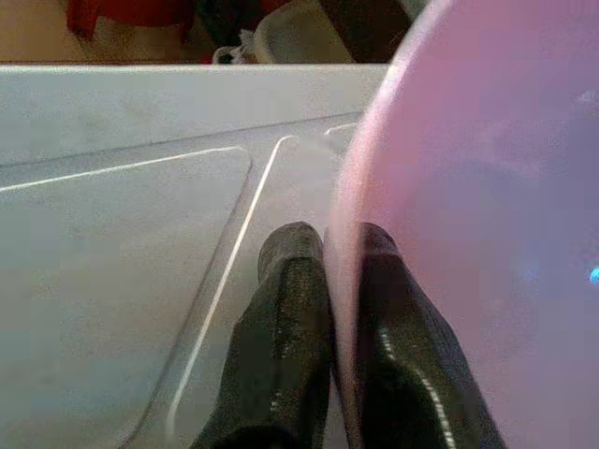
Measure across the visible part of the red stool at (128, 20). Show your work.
True size: about 28.6 cm
Edge pixels: (67, 20), (193, 20)
Size in the image = 193 - 67 = 126 px
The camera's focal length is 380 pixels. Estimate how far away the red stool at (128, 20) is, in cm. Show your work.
Distance from the camera = focal length * true size / size in the image = 380 * 28.6 / 126 = 86.3 cm
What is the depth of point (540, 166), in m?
0.12
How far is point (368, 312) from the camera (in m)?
0.06
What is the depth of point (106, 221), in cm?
8.7
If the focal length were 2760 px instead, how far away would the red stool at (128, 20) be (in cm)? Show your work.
Distance from the camera = focal length * true size / size in the image = 2760 * 28.6 / 126 = 626.5 cm
